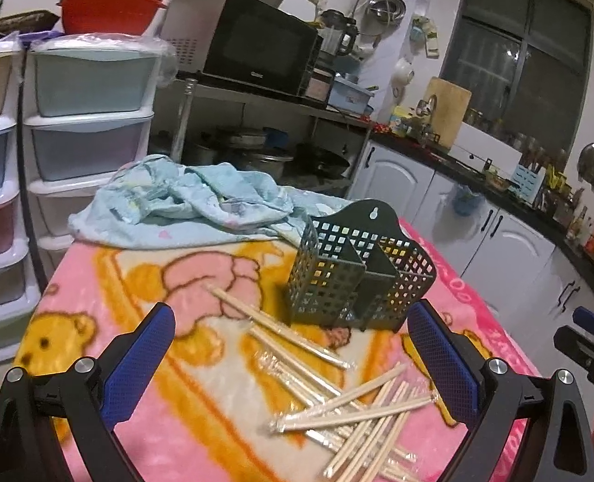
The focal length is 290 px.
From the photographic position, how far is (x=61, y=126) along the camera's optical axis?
410 millimetres

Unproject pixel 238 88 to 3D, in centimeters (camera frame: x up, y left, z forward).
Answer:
(44.3, 16.8, 73.3)

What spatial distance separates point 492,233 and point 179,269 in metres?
1.491

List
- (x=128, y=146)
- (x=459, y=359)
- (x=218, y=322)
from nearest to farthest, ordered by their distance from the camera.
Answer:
1. (x=459, y=359)
2. (x=218, y=322)
3. (x=128, y=146)

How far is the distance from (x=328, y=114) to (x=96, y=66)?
903 millimetres

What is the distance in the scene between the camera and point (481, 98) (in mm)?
1613

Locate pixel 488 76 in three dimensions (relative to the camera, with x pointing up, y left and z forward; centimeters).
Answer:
(123.1, -148.0, 154.1)

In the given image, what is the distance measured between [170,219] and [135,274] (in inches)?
5.86

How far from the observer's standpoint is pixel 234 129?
1.050m

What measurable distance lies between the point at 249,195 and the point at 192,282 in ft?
0.740

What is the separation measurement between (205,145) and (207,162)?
0.065 m

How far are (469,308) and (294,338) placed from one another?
38.3 cm

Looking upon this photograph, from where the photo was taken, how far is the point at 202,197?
489mm

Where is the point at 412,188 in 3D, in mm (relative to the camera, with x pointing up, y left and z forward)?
(286, -637, 1467)

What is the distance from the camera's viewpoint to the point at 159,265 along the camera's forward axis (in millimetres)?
361

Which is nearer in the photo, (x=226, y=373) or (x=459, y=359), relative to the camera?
(x=459, y=359)

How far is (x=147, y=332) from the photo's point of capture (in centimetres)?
8.8

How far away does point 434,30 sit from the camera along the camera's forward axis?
1.476 meters

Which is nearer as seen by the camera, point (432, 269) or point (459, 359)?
point (459, 359)

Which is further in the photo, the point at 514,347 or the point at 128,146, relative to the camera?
the point at 128,146

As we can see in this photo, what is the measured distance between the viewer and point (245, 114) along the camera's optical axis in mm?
1237

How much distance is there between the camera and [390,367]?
1.094 feet

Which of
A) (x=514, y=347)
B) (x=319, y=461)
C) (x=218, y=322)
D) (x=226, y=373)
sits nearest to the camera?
(x=319, y=461)
